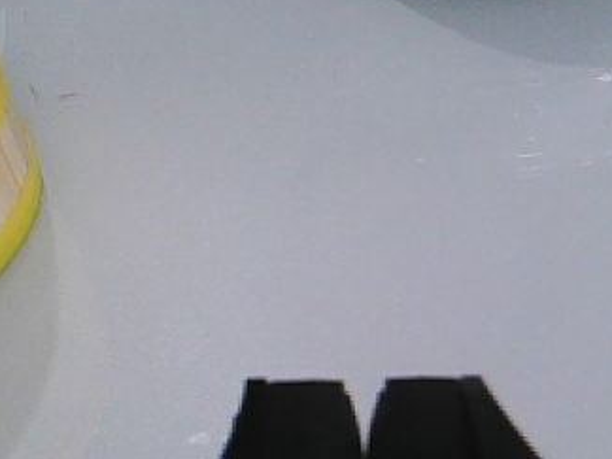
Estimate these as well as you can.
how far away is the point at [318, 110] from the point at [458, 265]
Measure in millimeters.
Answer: 143 millimeters
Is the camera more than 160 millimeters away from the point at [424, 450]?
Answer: no
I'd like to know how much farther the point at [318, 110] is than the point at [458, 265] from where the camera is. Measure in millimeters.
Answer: 104 millimeters
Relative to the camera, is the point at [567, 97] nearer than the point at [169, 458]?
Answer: no
